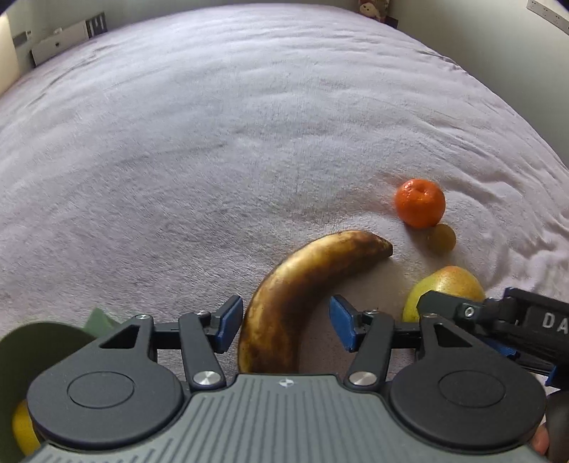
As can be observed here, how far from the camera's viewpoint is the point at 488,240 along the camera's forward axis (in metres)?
0.22

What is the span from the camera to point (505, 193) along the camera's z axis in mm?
265

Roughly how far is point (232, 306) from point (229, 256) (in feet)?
0.25

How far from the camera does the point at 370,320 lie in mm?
102

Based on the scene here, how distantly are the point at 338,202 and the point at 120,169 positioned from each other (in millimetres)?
236

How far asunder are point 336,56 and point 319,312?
524 millimetres

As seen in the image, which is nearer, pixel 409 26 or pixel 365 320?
pixel 365 320

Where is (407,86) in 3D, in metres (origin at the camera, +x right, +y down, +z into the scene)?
(0.229, -0.286, 0.404)

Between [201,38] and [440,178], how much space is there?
660 millimetres

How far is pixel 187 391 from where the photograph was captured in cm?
5.8

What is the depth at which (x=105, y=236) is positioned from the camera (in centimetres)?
20.2

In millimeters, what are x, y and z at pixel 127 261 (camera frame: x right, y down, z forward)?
(-131, 19, 192)

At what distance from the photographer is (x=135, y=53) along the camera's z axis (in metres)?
0.50

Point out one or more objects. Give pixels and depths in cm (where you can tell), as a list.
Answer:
- orange mandarin [420,203]: 20.2 cm
- grey blanket [213,142]: 27.3 cm
- yellow fruit [23,431]
- small yellow-green fruit [442,238]: 19.9 cm
- browned banana [295,296]: 15.7 cm

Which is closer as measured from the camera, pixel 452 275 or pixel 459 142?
pixel 452 275

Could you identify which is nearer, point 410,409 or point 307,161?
point 410,409

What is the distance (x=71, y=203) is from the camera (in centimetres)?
22.0

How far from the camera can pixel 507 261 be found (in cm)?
21.0
